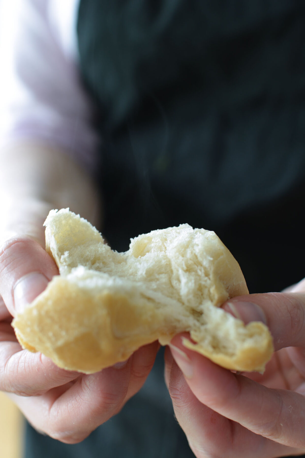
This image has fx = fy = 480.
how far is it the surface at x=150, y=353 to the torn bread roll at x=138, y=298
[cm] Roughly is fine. approx. 6 centimetres
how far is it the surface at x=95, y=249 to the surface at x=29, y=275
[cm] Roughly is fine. approx. 3 centimetres
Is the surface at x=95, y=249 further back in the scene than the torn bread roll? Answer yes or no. yes
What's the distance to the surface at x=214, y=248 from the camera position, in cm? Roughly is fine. approx. 21 centimetres
